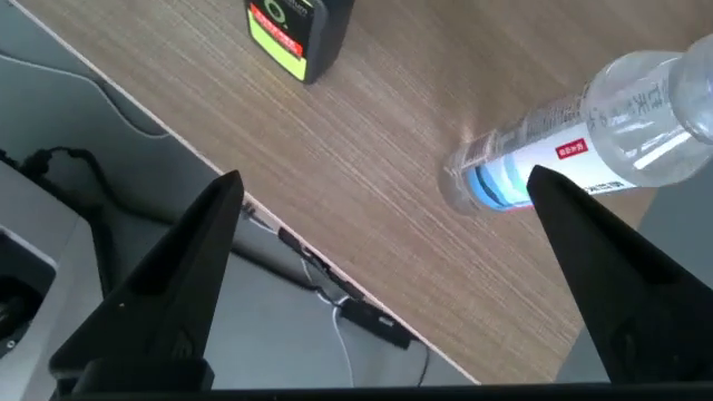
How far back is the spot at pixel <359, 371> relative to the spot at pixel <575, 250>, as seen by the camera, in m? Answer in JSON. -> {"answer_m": 0.867}
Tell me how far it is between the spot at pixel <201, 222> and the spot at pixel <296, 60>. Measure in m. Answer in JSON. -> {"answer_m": 0.195}
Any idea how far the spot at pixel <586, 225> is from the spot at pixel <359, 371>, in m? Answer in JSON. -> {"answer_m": 0.989}
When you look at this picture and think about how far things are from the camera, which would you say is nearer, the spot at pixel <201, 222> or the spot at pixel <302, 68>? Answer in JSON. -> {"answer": "spot at pixel <201, 222>"}
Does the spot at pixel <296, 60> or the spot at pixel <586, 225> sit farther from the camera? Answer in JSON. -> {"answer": "spot at pixel <296, 60>"}
